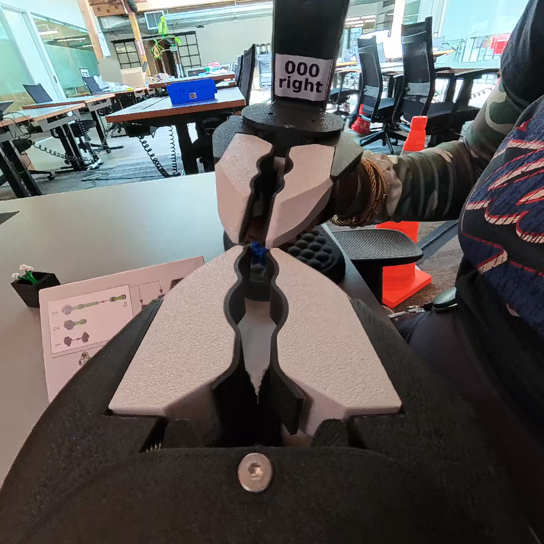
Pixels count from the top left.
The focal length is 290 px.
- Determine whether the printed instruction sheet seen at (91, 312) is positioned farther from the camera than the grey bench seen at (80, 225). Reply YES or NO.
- NO.
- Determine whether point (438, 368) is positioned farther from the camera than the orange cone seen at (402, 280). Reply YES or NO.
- NO.
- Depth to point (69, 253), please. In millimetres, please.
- That's 401 millimetres.
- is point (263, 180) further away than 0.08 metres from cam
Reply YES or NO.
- YES.
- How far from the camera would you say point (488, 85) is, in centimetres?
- Depth: 288.0 centimetres.
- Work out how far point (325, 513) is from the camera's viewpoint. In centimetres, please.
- 4.5 centimetres.
